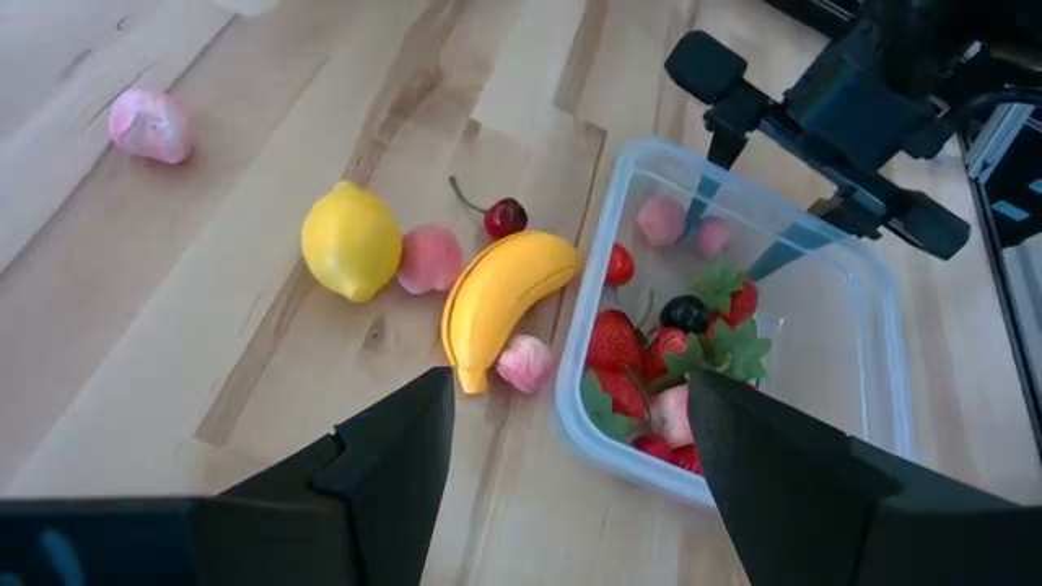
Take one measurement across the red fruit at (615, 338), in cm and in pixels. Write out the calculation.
Real span ≈ 2.9 cm
Edge pixels: (613, 368), (618, 309)
Span in the image = √((618 − 613)² + (368 − 309)²) = 59 px
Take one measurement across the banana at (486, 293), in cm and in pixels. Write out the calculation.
Real span ≈ 3.5 cm
Edge pixels: (461, 274), (519, 318)
Span in the image = √((519 − 461)² + (318 − 274)²) = 73 px
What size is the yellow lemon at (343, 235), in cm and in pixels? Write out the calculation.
Real span ≈ 4.6 cm
Edge pixels: (313, 205), (389, 281)
Span in the image = √((389 − 313)² + (281 − 205)²) = 107 px
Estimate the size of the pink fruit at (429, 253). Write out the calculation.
Real span ≈ 3.2 cm
Edge pixels: (429, 225), (429, 290)
Span in the image = 290 − 225 = 65 px
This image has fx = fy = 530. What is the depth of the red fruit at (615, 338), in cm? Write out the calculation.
Distance = focal length × real span ÷ span in the image = 530 × 2.9 ÷ 59 = 26.1 cm
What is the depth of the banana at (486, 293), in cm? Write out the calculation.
Distance = focal length × real span ÷ span in the image = 530 × 3.5 ÷ 73 = 25.4 cm
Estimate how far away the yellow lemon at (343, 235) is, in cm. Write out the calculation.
Distance = focal length × real span ÷ span in the image = 530 × 4.6 ÷ 107 = 22.8 cm
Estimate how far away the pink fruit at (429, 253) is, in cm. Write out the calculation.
Distance = focal length × real span ÷ span in the image = 530 × 3.2 ÷ 65 = 26.1 cm
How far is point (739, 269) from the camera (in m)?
0.327
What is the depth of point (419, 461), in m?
0.080
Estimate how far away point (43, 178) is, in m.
0.229
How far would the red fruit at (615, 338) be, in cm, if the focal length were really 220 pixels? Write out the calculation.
Distance = focal length × real span ÷ span in the image = 220 × 2.9 ÷ 59 = 10.8 cm
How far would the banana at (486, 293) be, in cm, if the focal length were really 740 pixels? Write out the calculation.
Distance = focal length × real span ÷ span in the image = 740 × 3.5 ÷ 73 = 35.5 cm
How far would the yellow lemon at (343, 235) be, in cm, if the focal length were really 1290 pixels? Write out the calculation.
Distance = focal length × real span ÷ span in the image = 1290 × 4.6 ÷ 107 = 55.5 cm
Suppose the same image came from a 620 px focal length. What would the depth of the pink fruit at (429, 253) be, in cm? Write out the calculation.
Distance = focal length × real span ÷ span in the image = 620 × 3.2 ÷ 65 = 30.5 cm
